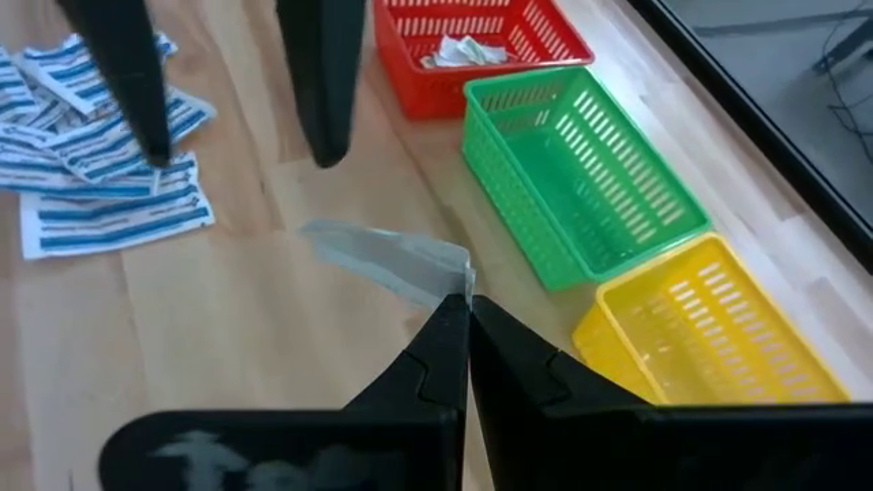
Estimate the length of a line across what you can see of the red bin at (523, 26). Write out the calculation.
Actual size ≈ 16.0 cm
Opposite edges: (382, 60), (592, 60)
Apparent size = 592 - 382 = 210 px
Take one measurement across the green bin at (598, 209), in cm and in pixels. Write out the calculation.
Actual size ≈ 11.6 cm
Opposite edges: (499, 211), (634, 126)
Apparent size = √((634 - 499)² + (211 - 126)²) = 160 px
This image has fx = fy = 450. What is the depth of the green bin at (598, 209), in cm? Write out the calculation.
Distance from the camera = focal length · actual size / apparent size = 450 · 11.6 / 160 = 32.6 cm
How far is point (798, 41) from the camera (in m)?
2.548
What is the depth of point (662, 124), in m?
0.419
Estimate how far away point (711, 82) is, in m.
0.461
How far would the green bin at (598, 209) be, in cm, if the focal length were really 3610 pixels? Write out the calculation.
Distance from the camera = focal length · actual size / apparent size = 3610 · 11.6 / 160 = 261.7 cm
